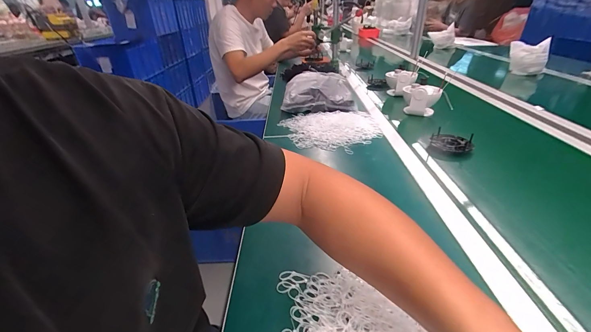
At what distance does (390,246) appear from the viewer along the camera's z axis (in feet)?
0.81

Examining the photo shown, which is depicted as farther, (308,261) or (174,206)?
(308,261)

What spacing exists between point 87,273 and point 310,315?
0.26 m

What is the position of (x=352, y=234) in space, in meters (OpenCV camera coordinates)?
(0.056, 0.067, 0.274)

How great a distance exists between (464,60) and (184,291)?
2.43 meters

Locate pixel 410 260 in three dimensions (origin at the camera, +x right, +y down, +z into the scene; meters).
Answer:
(0.095, 0.078, 0.235)

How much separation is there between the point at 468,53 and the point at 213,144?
2403 millimetres

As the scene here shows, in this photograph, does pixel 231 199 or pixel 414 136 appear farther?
pixel 414 136

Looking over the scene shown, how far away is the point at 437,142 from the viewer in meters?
0.72

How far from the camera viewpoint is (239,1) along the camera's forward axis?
4.276 ft

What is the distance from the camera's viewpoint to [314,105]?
0.96 m

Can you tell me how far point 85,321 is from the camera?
6.29 inches

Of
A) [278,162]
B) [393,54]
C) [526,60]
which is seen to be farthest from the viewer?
[393,54]

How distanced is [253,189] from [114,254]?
12.3 centimetres

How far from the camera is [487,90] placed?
1095mm

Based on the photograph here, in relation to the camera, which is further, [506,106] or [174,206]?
[506,106]

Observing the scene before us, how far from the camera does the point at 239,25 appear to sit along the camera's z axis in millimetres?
1351

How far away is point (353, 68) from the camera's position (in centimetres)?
155.5

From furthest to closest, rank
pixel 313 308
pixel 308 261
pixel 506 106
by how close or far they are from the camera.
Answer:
pixel 506 106, pixel 308 261, pixel 313 308

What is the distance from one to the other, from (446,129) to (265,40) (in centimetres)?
118.4

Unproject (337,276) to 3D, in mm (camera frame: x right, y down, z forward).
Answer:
(58, 153, 391)

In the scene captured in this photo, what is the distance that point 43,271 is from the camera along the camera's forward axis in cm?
14.9

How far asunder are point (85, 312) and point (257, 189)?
0.15m
